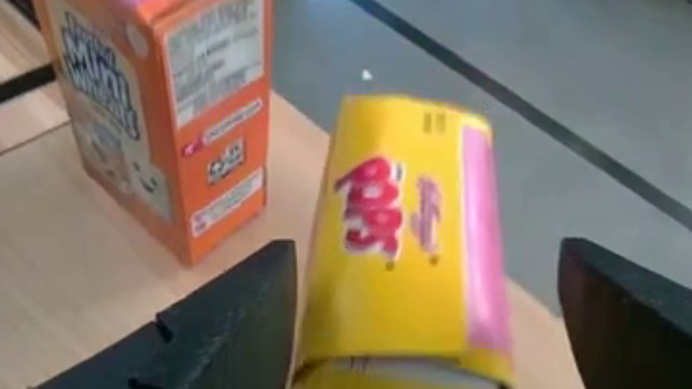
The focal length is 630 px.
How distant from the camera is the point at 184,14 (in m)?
0.169

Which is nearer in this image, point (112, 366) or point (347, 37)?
point (112, 366)

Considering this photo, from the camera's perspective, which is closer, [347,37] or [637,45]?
[347,37]

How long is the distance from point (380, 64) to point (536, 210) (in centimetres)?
68.8

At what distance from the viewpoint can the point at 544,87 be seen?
2018 mm

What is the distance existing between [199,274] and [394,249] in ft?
0.514

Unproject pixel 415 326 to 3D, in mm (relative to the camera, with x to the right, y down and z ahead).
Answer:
(12, 22, 107)

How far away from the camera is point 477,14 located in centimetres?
225.0

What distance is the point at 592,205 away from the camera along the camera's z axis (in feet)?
5.592

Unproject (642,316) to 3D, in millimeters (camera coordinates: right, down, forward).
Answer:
(37, 15, 76)

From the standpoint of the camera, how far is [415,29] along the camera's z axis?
2134mm

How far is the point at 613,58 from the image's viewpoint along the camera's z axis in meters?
2.178

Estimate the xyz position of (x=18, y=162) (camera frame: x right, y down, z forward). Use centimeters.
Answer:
(-14.2, -1.4, 27.7)

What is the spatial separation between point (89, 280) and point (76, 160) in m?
0.063

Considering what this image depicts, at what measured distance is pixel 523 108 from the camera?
193.0 cm

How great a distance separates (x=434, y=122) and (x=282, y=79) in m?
1.773

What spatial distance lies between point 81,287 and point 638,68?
7.481ft

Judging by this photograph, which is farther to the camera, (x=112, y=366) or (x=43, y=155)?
(x=43, y=155)

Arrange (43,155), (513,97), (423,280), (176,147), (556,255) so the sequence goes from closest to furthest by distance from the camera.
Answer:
(423,280)
(176,147)
(43,155)
(556,255)
(513,97)

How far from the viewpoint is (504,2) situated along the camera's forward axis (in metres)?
2.323

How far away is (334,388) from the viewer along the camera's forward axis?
107 mm

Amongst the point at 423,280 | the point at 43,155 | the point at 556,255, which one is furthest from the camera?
the point at 556,255

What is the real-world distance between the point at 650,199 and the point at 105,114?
5.904 ft
